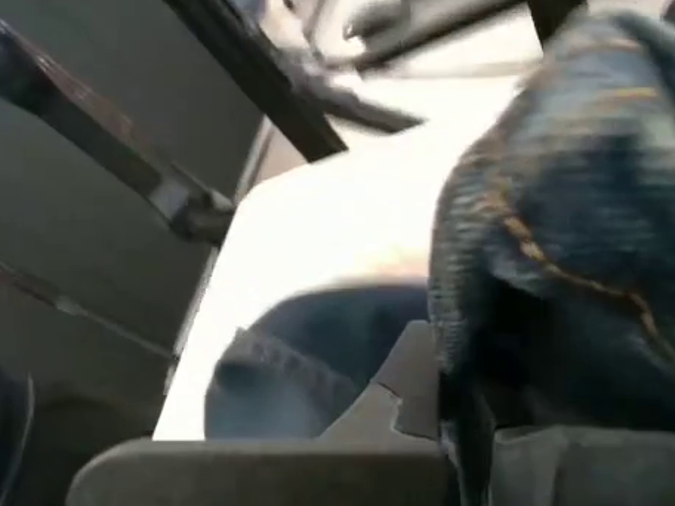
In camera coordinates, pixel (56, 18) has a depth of 78.2in.
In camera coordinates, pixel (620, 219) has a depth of 3.0in.
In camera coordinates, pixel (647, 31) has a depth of 3.5in.
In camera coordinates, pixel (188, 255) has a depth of 84.9in.
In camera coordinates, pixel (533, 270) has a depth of 3.2in.
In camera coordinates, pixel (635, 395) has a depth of 3.2in.
